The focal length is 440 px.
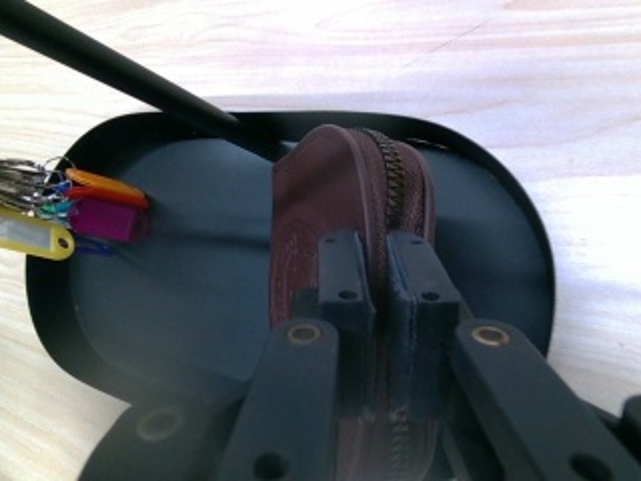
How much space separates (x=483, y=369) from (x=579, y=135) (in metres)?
0.15

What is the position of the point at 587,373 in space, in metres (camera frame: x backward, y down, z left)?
(-0.162, 0.051, -0.102)

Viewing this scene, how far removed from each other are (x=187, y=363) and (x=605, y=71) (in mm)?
247

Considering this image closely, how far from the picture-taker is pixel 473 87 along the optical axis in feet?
0.65

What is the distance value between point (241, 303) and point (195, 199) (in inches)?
2.78

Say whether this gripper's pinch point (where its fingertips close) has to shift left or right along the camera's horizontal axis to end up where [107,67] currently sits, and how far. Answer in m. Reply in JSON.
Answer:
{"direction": "left", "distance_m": 0.084}

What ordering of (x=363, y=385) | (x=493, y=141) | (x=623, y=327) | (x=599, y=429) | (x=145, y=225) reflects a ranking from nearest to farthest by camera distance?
(x=599, y=429) < (x=363, y=385) < (x=623, y=327) < (x=493, y=141) < (x=145, y=225)

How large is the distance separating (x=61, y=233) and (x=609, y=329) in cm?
26.4

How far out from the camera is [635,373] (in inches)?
6.14

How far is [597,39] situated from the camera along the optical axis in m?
0.18

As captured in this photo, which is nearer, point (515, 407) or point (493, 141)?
point (515, 407)

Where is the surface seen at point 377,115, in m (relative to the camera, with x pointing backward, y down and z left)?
(-0.184, -0.053, -0.024)

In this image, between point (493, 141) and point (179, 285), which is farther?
point (179, 285)

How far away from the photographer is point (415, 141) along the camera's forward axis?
0.20m

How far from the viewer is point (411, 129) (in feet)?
0.62

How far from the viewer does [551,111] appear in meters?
0.18

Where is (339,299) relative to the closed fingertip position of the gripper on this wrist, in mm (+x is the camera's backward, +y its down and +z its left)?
(33, 4, 8)

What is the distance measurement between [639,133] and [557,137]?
0.03m

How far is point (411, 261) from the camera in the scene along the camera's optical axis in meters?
0.09

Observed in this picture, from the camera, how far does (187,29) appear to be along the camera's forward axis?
0.948 ft

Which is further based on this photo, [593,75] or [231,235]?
[231,235]

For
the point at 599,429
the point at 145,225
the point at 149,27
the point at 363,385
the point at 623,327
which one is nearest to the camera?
the point at 599,429

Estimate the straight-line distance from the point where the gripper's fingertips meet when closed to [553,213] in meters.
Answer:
0.11

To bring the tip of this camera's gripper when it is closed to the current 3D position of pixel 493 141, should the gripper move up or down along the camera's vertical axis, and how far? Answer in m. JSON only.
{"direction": "up", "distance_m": 0.050}

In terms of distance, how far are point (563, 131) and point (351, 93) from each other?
0.10m

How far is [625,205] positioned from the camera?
16.5 centimetres

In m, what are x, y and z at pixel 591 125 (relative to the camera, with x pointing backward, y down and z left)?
(-0.174, -0.047, -0.111)
